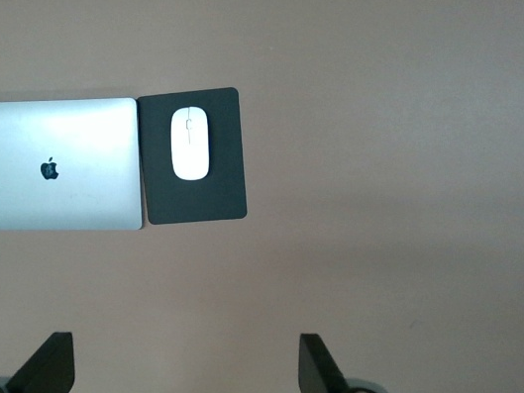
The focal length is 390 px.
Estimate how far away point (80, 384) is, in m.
0.696
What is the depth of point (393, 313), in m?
0.639
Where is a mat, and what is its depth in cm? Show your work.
Pixel: (222, 180)
Endpoints: (187, 92), (196, 221)
Size in pixels = sqrt((196 - 187)**2 + (221 - 92)**2) = 129 px
True size ~ 20.6 cm
Depth = focal length * true size / size in pixels = 390 * 20.6 / 129 = 62.3 cm
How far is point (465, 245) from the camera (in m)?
0.614
